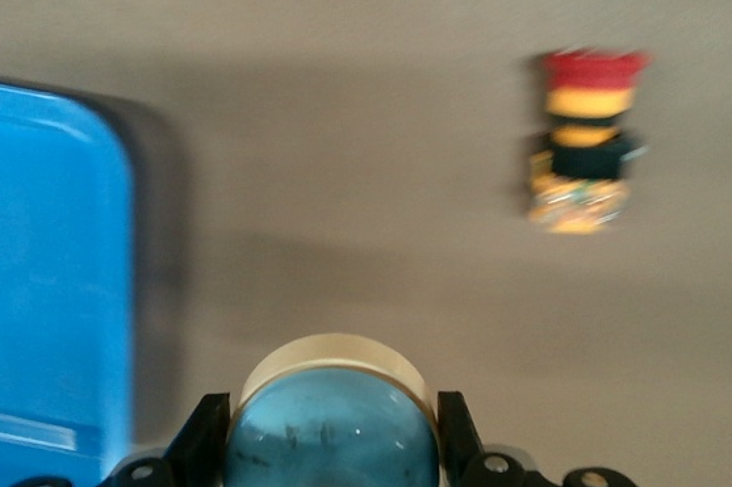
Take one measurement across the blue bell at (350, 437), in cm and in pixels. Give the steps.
Real size ≈ 5.5 cm
Edges: (228, 437), (438, 437)
Size in pixels = 438 - 228 = 210 px
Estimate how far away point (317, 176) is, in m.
0.257
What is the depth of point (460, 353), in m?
0.283
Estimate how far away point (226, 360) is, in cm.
29.9
